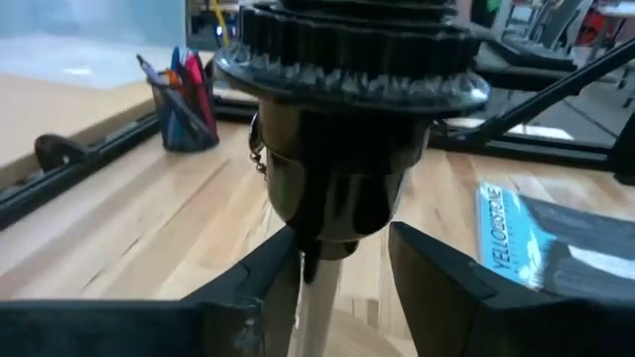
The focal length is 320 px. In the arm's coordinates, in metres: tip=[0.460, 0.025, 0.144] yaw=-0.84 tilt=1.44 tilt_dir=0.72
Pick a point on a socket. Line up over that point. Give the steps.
Socket: at (342, 119)
Spot straight below the gripper: below the image
Error right in the image ≈ -0.008 m
Error up in the image ≈ -0.024 m (as if seen from straight overhead; perspective puts the point's pixel above the landing spot)
Image right, in the arm's axes = (cos(yaw), sin(yaw)) = (cos(-0.84), sin(-0.84)) = (0.667, -0.745)
Image up, in the arm's axes = (-sin(yaw), cos(yaw)) = (0.745, 0.667)
Move = error right * image right + error up * image up = -0.008 * (0.667, -0.745) + (-0.024) * (0.745, 0.667) = (-0.023, -0.010) m
Target = tip + move = (0.460, 0.025) + (-0.023, -0.010) = (0.437, 0.015) m
Length of the move = sqrt((-0.023)^2 + (-0.010)^2) = 0.025 m
Already lined up (within 0.02 m)? 0.025 >= 0.02, so no
